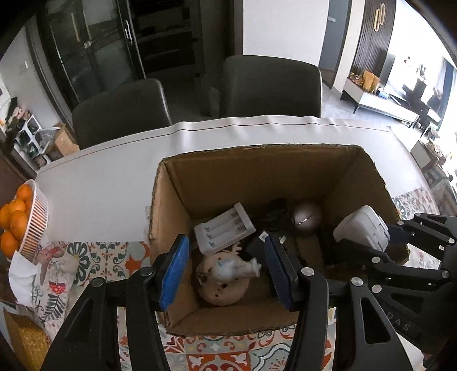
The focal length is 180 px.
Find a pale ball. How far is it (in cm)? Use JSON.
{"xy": [306, 218], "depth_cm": 24.2}
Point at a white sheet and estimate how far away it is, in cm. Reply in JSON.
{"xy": [100, 185], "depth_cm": 33.5}
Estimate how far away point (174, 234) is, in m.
0.166
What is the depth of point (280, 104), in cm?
55.3
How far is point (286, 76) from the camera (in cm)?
49.1
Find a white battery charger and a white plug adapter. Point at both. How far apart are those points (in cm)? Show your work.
White battery charger: at (224, 228), depth ≈ 22.9 cm
White plug adapter: at (362, 228), depth ≈ 10.5 cm
Offset across the image ≈ 11.1 cm
Depth offset = 22.9 − 10.5 = 12.4 cm
Distance = √(offset across the image² + depth offset²) = √(11.1² + 12.4²) = 16.6 cm
